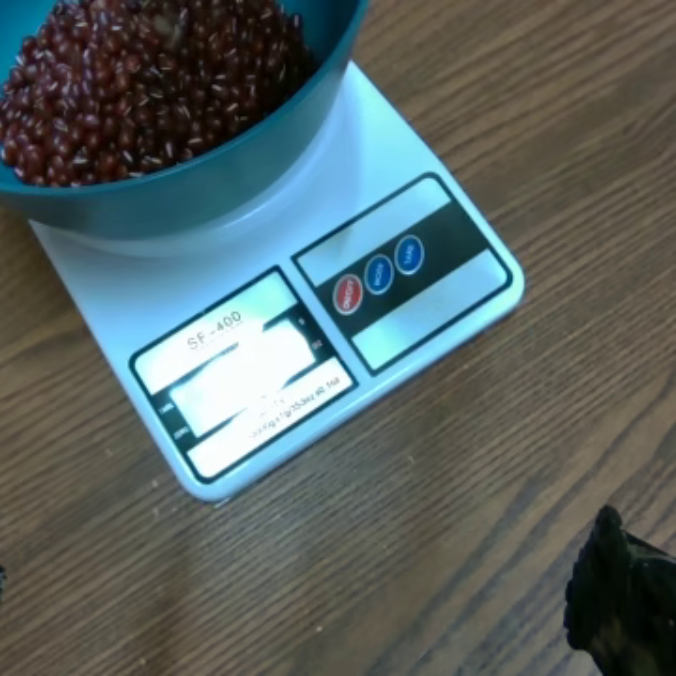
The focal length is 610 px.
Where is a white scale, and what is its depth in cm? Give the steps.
Location: (269, 316)
Endpoints: (115, 370), (446, 171)
Size in pixels = sqrt((446 - 115)^2 + (370 - 171)^2) = 386 px
Actual size ≈ 15.1 cm
Depth = focal length * actual size / size in pixels = 610 * 15.1 / 386 = 23.9 cm
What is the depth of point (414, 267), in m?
0.235
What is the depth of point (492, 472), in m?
0.227
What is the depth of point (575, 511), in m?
0.221
